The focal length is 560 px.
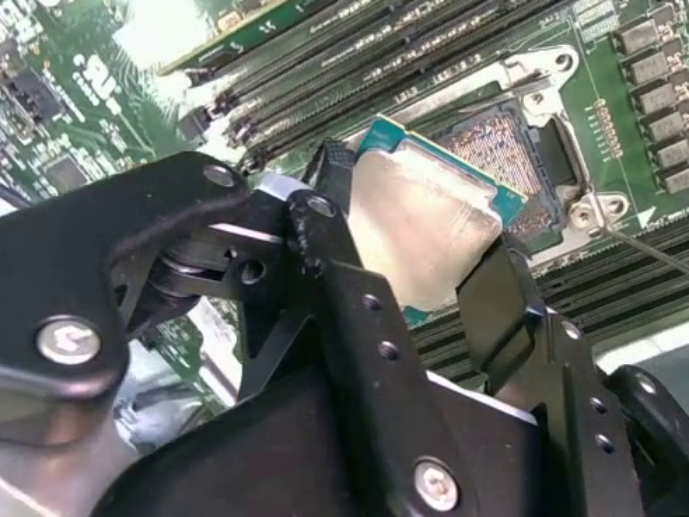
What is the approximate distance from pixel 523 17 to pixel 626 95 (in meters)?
0.043

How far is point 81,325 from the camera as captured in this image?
64 millimetres

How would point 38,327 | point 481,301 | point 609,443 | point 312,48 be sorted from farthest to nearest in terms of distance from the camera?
point 312,48
point 481,301
point 609,443
point 38,327

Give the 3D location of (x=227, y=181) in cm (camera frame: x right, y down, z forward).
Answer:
(-2.2, -1.4, 10.5)

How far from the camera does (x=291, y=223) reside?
0.105 metres

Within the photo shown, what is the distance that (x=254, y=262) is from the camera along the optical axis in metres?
0.108

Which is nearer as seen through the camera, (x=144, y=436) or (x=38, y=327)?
(x=38, y=327)

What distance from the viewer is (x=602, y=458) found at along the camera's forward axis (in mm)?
79

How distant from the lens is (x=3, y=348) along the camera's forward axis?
0.190 ft

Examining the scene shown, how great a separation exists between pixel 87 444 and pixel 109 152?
155 millimetres

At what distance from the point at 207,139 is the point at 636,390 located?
0.137m

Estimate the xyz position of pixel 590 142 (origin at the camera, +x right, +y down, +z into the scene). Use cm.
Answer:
(8.2, -3.9, 18.0)

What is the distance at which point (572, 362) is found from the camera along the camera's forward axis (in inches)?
4.01

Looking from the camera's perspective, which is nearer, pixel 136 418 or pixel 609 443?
pixel 609 443

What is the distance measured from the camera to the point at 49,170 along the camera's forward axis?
0.202 meters

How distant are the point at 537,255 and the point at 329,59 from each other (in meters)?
0.102

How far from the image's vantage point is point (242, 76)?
17.5 cm

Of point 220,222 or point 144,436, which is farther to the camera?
point 144,436

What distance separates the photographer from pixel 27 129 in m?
0.195

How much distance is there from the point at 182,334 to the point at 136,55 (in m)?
0.111

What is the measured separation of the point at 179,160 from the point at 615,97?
140 millimetres

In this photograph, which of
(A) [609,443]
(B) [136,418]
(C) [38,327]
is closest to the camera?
(C) [38,327]

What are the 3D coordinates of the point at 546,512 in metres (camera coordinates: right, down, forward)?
(0.027, 0.034, 0.074)
